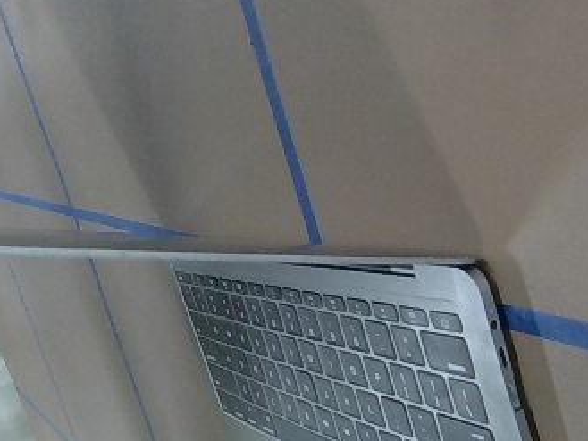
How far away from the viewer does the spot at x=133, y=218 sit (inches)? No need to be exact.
23 in
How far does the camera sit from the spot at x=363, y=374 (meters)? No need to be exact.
0.37 m
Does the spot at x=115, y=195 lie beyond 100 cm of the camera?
no
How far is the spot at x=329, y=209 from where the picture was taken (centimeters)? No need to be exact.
36 cm
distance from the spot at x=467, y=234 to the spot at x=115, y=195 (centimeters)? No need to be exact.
37 cm
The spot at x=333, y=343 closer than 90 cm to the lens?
yes
